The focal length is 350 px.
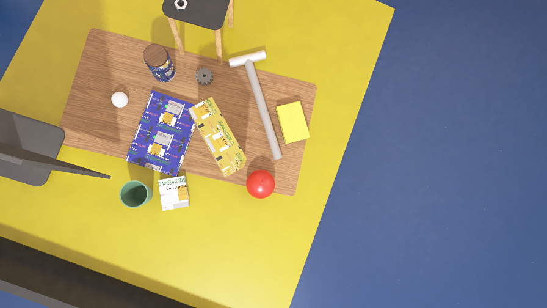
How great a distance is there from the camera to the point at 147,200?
0.900 meters

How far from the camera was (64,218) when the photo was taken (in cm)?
95.0

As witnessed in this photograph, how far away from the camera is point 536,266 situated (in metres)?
1.943

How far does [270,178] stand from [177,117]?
314mm

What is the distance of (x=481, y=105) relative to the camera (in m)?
2.026

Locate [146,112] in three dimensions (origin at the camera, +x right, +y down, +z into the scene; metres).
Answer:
(-0.356, -0.117, 0.987)

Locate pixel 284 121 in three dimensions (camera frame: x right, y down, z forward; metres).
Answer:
(0.031, -0.094, 1.019)

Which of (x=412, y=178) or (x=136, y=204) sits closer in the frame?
(x=136, y=204)

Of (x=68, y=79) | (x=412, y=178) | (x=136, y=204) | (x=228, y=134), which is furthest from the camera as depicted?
(x=412, y=178)

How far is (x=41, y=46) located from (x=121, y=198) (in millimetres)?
516

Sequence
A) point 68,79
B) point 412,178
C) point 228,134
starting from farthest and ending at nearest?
1. point 412,178
2. point 68,79
3. point 228,134

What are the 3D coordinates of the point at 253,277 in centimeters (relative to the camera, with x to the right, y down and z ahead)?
(-5.7, 34.4, 98.9)

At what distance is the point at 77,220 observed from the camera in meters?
0.953

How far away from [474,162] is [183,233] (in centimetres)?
170.7

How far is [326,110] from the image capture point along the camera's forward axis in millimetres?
1075

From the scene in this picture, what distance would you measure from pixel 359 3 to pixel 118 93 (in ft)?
2.582

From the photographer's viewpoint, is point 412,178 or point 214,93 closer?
point 214,93

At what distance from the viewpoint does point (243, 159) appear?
794mm

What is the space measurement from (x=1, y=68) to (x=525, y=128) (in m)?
2.825

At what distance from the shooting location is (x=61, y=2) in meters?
1.022

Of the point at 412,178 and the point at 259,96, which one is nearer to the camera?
the point at 259,96

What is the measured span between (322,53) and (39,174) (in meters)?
0.872

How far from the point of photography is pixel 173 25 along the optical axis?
2.846ft
